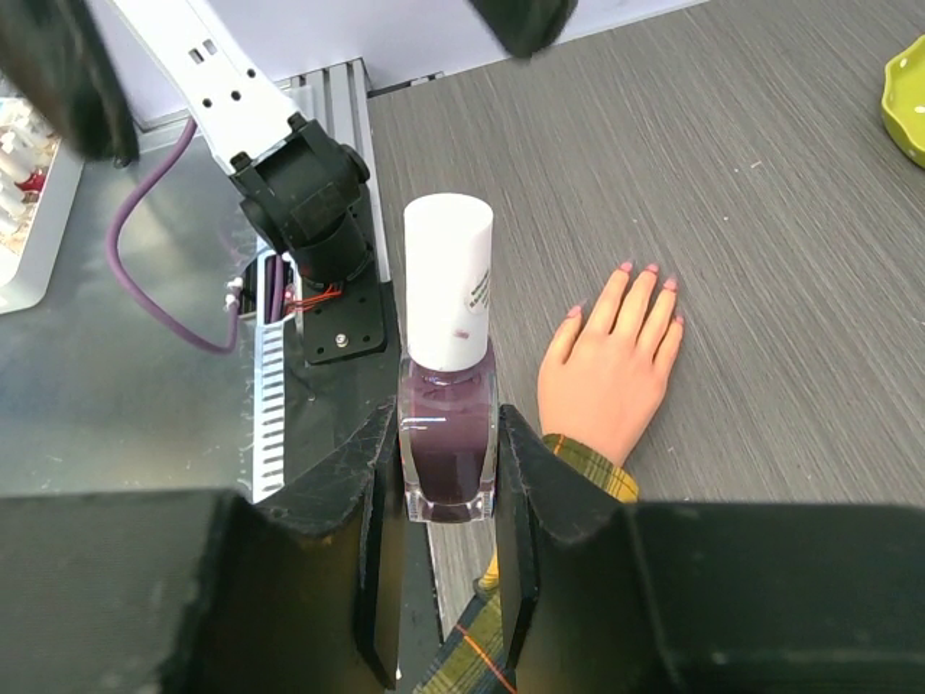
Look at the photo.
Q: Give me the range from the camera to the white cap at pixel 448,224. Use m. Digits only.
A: 0.094
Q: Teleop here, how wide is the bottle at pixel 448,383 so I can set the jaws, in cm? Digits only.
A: 1.9
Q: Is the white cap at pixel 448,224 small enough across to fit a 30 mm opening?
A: Yes.
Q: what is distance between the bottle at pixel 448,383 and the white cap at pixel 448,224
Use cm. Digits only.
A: 3.2
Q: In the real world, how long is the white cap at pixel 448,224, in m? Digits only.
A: 0.033
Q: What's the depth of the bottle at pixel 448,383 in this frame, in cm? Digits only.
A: 11.1
